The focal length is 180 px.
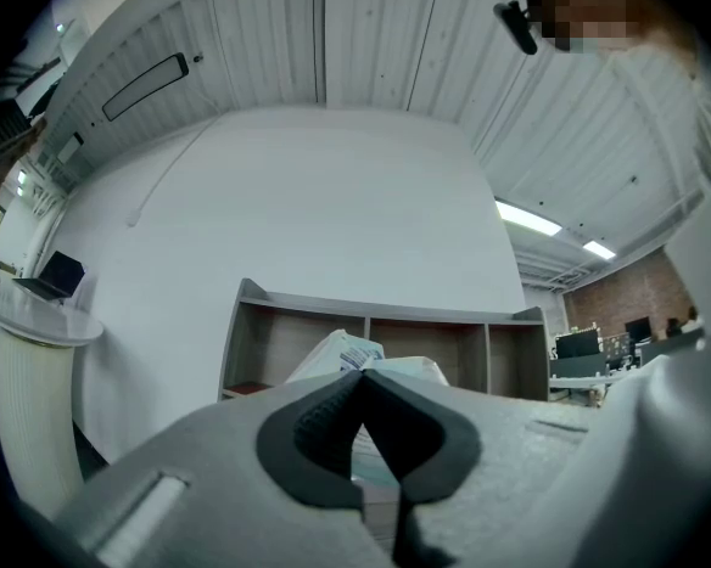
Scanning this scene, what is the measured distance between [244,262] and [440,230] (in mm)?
637

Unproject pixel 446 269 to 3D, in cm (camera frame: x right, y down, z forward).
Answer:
(28.3, -4.6, 53.5)

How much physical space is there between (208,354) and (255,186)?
581mm

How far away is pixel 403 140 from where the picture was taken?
77.3 centimetres

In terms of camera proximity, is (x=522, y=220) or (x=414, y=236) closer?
(x=414, y=236)

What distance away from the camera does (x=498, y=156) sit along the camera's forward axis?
41.35 inches

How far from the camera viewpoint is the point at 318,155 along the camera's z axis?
673 millimetres

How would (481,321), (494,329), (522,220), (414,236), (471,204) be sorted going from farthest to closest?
(522,220) > (471,204) > (414,236) > (494,329) > (481,321)

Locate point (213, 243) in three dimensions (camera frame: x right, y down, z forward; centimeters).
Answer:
(-45.6, -13.0, 50.4)

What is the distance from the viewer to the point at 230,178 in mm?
604

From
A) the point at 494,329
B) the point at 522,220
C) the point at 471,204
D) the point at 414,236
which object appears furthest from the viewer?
the point at 522,220

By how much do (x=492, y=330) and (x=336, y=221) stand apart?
0.576m

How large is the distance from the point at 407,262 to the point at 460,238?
0.792ft

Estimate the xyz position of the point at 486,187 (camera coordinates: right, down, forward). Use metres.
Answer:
(0.632, -0.473, 0.715)

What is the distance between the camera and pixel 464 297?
50.7cm

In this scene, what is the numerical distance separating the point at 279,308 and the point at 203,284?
308 millimetres

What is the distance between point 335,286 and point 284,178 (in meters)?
0.474

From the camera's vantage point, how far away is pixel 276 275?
0.487 meters

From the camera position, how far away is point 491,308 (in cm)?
50.3

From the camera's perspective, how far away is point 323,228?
54.9cm

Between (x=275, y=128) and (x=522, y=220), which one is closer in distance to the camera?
(x=275, y=128)

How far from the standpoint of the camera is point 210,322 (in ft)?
1.400

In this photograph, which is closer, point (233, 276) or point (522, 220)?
point (233, 276)
